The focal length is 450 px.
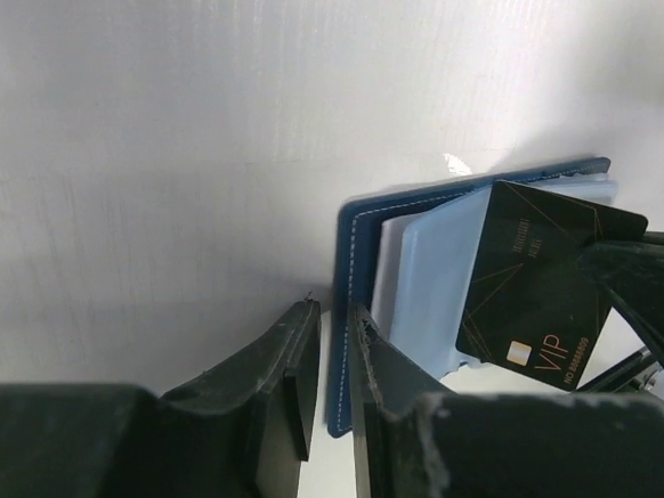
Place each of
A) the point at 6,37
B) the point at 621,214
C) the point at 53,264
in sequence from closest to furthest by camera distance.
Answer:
the point at 6,37 < the point at 53,264 < the point at 621,214

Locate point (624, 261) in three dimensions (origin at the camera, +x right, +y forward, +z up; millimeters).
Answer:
(103, 153, -4)

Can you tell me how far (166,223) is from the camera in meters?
0.114

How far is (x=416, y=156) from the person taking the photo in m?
0.150

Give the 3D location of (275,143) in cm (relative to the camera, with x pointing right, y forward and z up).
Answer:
(-1.5, 12.0, 2.8)

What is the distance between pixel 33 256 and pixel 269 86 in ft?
0.223

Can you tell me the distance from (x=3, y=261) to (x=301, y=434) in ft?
0.262

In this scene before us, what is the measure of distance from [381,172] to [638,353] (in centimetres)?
43.4

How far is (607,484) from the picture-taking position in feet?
0.092

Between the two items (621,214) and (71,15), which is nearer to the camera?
(71,15)

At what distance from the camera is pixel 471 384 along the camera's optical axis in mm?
249

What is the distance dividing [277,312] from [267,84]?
2.83 inches

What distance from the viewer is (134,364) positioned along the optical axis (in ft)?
0.418

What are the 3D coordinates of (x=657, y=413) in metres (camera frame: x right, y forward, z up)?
(0.024, 0.032, -0.012)

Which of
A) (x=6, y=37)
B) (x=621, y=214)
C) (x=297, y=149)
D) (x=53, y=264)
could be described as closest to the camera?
(x=6, y=37)

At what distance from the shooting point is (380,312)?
16.6 cm

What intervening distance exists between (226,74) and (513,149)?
4.77 inches

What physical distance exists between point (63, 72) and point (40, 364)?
72 mm

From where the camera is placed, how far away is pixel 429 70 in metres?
0.136

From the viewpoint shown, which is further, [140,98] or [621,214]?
[621,214]

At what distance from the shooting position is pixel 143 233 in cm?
11.1

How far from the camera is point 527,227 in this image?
178 mm

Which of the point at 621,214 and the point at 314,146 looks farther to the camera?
the point at 621,214
